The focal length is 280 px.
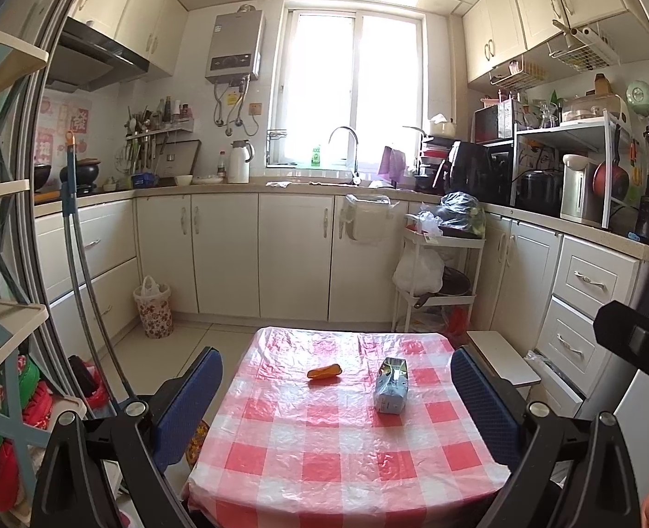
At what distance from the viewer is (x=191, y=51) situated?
4.930ft

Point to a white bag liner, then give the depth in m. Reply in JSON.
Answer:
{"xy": [150, 288], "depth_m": 1.288}

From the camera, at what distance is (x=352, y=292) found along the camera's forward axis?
1.457 metres

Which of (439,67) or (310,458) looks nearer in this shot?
(310,458)

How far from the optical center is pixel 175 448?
0.065 meters

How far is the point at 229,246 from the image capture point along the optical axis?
140.1 centimetres

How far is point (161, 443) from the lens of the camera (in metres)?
0.059

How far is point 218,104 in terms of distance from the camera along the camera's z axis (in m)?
1.640

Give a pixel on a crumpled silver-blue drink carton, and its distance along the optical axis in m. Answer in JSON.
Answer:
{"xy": [391, 384], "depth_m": 0.469}

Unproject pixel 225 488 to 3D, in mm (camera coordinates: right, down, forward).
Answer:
(-134, 294, 269)

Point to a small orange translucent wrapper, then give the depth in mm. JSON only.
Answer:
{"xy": [324, 373], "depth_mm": 539}

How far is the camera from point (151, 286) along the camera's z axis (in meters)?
1.288

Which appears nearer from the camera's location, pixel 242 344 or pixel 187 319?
pixel 242 344

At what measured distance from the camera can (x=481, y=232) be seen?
1091 mm

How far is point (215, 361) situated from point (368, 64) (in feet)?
7.263

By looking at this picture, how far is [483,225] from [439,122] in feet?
2.697

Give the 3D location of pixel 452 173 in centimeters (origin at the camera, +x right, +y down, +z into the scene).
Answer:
(65.9, -46.9, 131.0)

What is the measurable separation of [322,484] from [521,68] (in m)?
1.831

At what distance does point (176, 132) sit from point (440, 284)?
1908 millimetres

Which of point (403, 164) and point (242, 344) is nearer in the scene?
point (242, 344)

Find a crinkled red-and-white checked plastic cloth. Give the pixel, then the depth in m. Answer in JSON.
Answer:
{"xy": [337, 467], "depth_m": 0.330}
